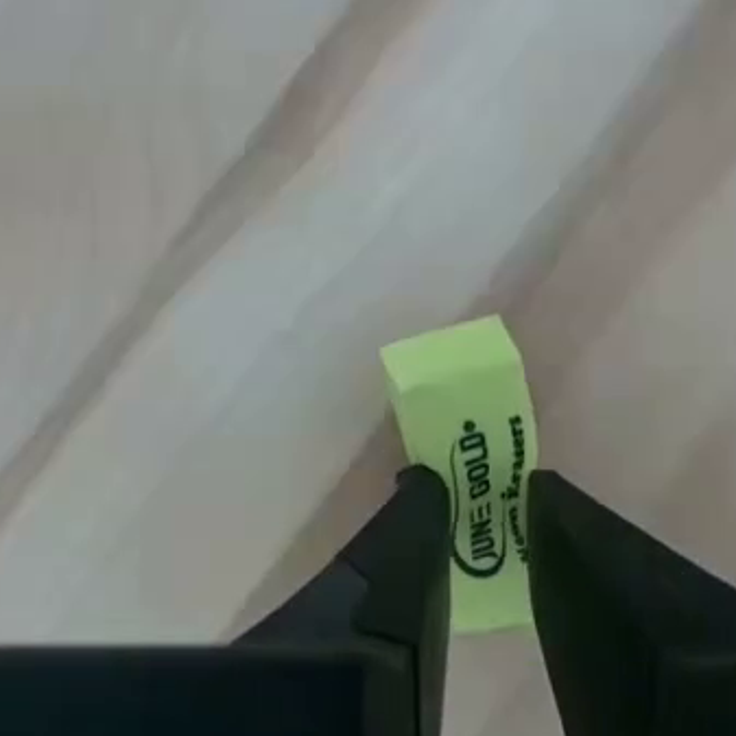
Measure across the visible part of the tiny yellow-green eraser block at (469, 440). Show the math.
Actual size ≈ 4.8 cm
Edge pixels: (443, 328), (514, 626)
Size in the image = sqrt((514 - 443)^2 + (626 - 328)^2) = 306 px
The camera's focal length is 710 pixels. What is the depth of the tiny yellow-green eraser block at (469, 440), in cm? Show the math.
Depth = focal length * actual size / size in the image = 710 * 4.8 / 306 = 11.1 cm
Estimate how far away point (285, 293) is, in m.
0.116
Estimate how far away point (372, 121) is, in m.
0.115
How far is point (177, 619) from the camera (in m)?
0.117
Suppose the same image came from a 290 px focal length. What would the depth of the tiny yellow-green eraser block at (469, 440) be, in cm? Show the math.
Depth = focal length * actual size / size in the image = 290 * 4.8 / 306 = 4.5 cm
